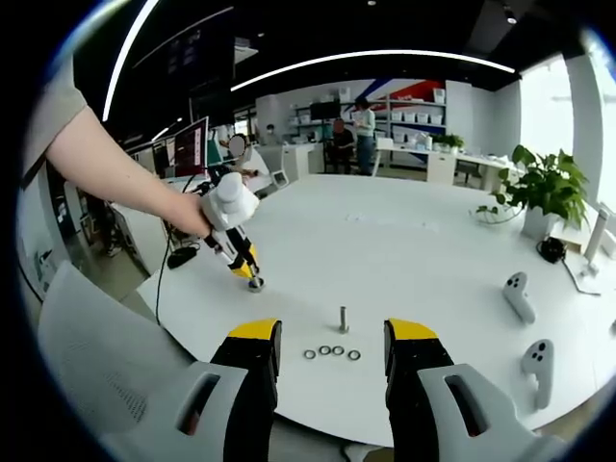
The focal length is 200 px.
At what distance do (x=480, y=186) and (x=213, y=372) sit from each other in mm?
4270

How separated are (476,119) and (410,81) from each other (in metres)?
2.02

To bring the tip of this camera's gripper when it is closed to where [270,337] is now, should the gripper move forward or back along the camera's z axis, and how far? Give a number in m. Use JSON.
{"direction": "back", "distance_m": 0.044}

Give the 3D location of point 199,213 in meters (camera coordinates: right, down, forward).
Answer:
(-0.193, -0.029, 0.271)

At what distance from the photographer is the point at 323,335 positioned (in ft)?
0.99

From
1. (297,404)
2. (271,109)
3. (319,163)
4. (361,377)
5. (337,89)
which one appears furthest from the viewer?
(271,109)

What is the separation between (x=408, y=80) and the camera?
398.3 centimetres

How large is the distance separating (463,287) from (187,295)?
2.060 feet

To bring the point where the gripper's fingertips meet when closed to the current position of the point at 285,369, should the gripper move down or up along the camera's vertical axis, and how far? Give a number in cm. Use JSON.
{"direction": "down", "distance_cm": 14.8}

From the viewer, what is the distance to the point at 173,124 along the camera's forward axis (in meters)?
3.77

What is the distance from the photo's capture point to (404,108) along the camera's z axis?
428.2 cm

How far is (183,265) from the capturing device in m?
0.50

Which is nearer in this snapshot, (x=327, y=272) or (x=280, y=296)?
(x=280, y=296)

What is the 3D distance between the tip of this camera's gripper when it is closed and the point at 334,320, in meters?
0.23

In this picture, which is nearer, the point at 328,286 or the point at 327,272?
the point at 328,286

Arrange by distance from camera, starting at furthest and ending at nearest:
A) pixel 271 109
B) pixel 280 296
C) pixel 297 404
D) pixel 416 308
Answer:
pixel 271 109, pixel 280 296, pixel 416 308, pixel 297 404

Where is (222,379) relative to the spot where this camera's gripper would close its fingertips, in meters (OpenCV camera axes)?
(-0.047, -0.004, -0.077)

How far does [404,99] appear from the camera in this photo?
13.889 feet

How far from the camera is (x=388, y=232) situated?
58.2cm

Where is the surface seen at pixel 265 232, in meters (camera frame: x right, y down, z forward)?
(-0.191, 0.001, 0.638)

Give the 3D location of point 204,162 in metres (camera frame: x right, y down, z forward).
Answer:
(-0.451, -0.263, 0.637)

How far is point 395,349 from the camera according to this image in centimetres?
7.5

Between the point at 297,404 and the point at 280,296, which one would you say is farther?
the point at 280,296

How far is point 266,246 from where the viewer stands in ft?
1.84

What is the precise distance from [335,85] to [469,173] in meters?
4.28

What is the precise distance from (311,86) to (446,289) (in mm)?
6313

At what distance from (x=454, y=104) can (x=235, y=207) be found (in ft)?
18.50
